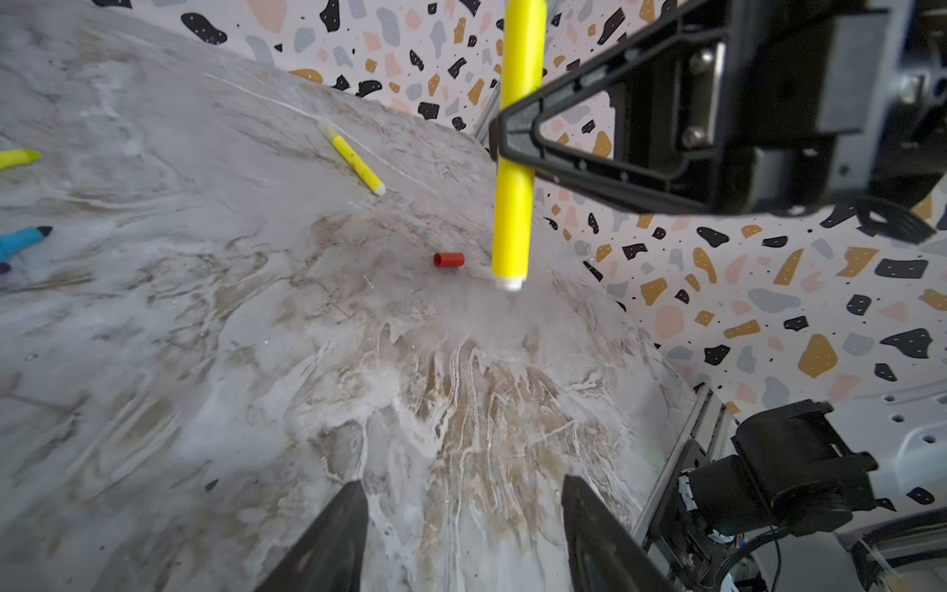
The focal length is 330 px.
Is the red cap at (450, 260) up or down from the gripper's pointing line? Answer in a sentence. The gripper should go down.
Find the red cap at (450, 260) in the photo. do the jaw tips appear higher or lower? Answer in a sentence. In the photo, the jaw tips appear lower than the red cap at (450, 260).
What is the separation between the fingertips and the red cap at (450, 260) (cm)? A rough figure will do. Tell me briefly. Something like 33 centimeters.
